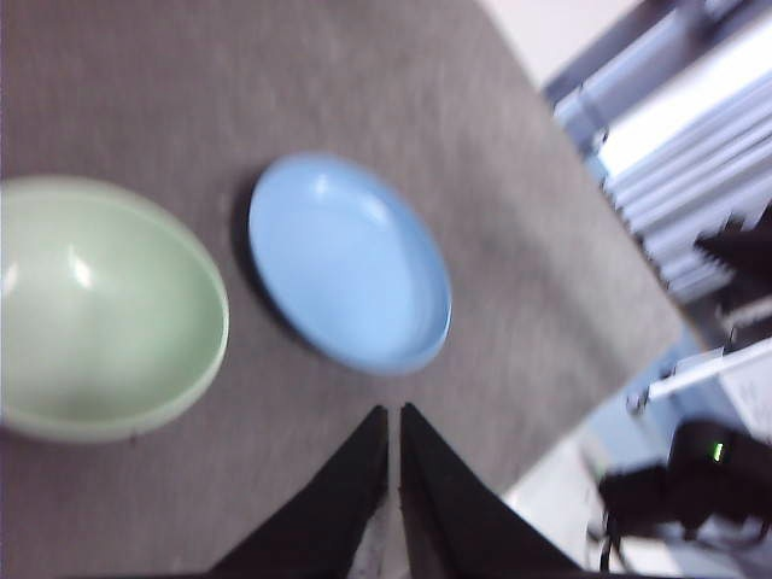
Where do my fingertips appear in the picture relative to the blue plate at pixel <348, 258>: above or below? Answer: Below
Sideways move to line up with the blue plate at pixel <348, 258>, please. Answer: Left 0.042 m
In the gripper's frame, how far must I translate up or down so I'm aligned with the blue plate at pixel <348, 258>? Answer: Down 0.068 m
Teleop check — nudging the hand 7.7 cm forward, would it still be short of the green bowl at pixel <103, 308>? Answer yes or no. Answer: Yes
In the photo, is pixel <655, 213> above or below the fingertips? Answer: Above
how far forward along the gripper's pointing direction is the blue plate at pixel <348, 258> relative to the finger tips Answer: 0.346 m
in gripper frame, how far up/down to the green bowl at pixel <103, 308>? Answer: Down 0.049 m
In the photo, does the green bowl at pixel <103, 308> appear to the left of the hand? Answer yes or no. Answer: Yes
